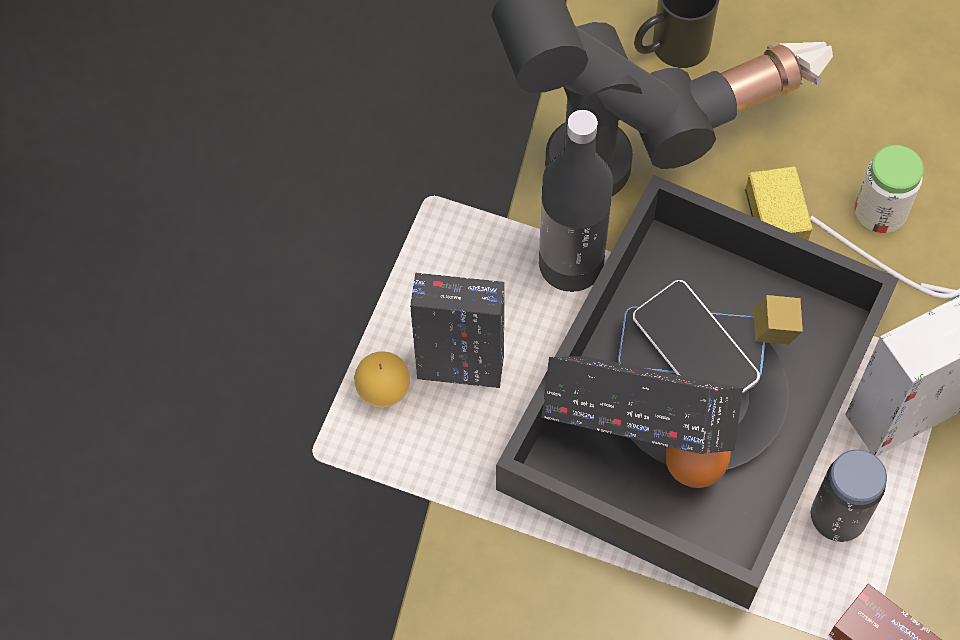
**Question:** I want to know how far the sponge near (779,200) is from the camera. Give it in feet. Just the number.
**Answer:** 6.7

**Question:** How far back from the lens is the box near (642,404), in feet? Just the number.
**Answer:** 6.0

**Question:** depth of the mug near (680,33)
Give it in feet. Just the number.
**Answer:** 6.9

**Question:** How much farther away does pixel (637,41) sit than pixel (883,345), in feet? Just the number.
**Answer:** 1.1

